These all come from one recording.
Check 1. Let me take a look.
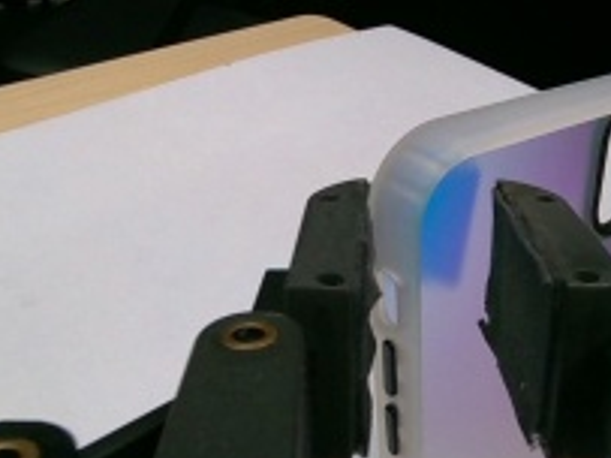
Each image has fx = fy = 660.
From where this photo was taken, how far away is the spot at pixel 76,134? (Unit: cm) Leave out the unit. 42.6
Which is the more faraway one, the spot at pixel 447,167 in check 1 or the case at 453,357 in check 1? case at 453,357 in check 1
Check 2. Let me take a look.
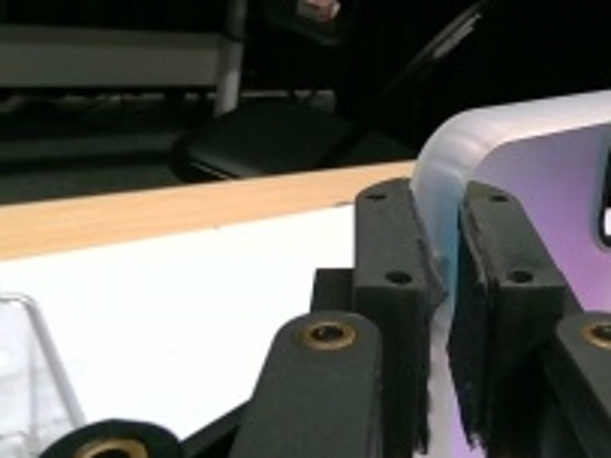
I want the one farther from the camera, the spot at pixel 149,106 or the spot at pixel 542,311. spot at pixel 149,106
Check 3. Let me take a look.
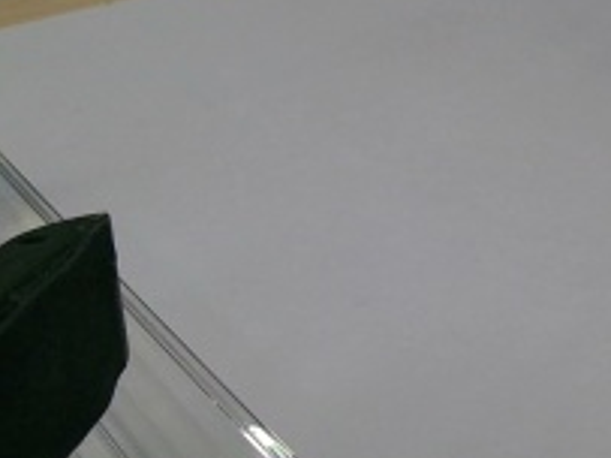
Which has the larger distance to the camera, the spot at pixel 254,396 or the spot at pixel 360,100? spot at pixel 360,100
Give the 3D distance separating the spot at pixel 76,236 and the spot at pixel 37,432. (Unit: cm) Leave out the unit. 2.5
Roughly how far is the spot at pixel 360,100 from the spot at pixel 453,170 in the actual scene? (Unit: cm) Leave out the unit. 7.7
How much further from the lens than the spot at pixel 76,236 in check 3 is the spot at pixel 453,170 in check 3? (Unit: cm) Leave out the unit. 23.4
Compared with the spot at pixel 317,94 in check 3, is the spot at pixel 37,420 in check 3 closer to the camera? Yes
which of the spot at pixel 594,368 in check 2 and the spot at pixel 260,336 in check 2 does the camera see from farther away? spot at pixel 260,336 in check 2
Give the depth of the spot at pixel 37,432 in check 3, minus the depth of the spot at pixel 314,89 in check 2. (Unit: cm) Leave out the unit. -247.6
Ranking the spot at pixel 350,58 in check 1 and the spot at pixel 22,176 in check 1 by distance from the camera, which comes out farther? spot at pixel 350,58 in check 1
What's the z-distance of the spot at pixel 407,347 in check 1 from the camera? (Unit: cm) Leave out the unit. 9.8
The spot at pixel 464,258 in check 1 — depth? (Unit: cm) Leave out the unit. 11.6
